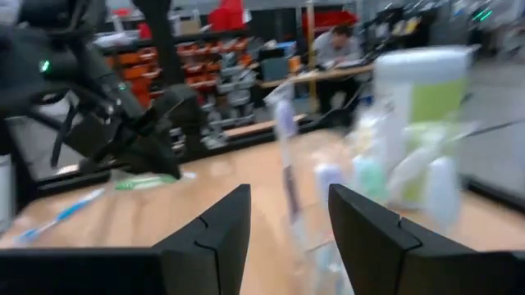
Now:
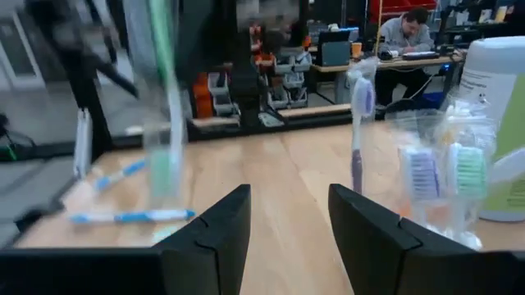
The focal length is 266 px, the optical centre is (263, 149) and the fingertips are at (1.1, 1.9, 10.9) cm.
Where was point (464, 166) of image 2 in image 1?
[366, 176]
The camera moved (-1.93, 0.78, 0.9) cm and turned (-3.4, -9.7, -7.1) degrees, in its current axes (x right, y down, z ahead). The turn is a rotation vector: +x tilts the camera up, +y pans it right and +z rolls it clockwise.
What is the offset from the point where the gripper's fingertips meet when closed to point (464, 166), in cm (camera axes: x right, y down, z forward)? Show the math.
Same point in image 1: (366, 176)
Lens distortion: small
Without the rotation = (366, 176) rotated by (3.4, 9.7, 7.1) degrees = (417, 178)
Shift in x = 417 − 464 = -47 px
Pixels from centre = 417 − 263 = 154 px
Depth = (focal length × move right − pixels from centre × move ahead) ÷ shift = (266 × (-1.93) − 154 × 0.9) ÷ (-47) = (-513.38 − 138.6) ÷ (-47) = -651.98 ÷ (-47) = 13.9 cm
Right of the camera = (x − centre x) × depth ÷ focal length = (464 − 263) × 13.9 ÷ 266 = 10.5 cm
Down from the camera = (y − centre y) × depth ÷ focal length = (166 − 149) × 13.9 ÷ 266 = 0.9 cm
Offset = (right, down, depth) − fingertips = (10.5, 0.9, 13.9) − (1.1, 1.9, 10.9) = (9.4, -1.0, 3.0) cm
Would the fingertips close on that exact spot? no
